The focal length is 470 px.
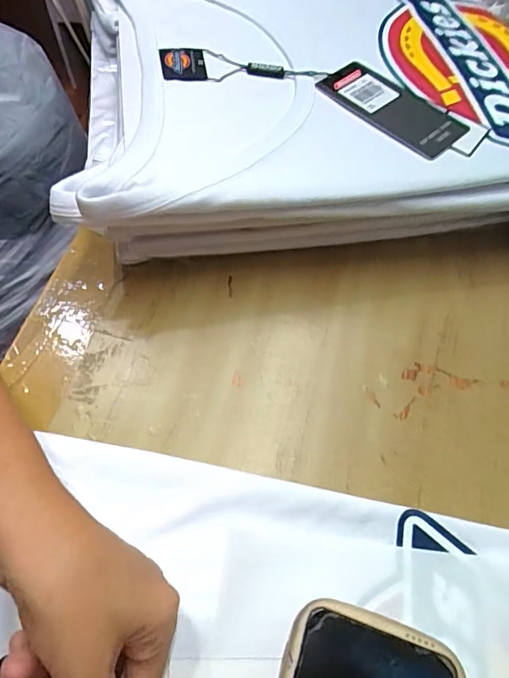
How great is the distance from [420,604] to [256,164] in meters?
0.268

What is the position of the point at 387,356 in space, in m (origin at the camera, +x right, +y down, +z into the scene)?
(0.091, 0.012, 0.323)

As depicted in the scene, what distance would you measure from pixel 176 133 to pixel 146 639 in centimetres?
28.2

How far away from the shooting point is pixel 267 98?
1.106 ft

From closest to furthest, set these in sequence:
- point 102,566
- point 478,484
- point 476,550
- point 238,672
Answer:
point 102,566, point 238,672, point 476,550, point 478,484

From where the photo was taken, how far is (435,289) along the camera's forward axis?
13.98 inches

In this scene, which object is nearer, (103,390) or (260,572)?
(260,572)

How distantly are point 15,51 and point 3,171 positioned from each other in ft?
0.611

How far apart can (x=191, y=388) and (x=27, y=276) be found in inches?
18.20

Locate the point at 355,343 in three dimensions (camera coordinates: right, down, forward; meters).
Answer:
(0.070, 0.003, 0.327)

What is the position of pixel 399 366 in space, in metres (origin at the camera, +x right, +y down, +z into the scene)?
(0.099, 0.018, 0.320)

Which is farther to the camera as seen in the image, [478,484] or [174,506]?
[478,484]

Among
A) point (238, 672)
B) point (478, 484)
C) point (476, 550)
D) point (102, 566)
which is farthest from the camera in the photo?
point (478, 484)

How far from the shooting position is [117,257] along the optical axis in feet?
1.122

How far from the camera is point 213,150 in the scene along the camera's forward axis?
300 mm

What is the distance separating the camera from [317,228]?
0.349 meters

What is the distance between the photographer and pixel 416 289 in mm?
353

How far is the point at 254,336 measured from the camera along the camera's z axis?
326mm

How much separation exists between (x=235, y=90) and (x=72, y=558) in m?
0.313

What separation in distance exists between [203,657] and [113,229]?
0.832 ft

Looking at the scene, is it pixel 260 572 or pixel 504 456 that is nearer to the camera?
pixel 260 572

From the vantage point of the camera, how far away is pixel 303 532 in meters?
0.253

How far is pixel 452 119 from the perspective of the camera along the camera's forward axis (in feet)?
1.119
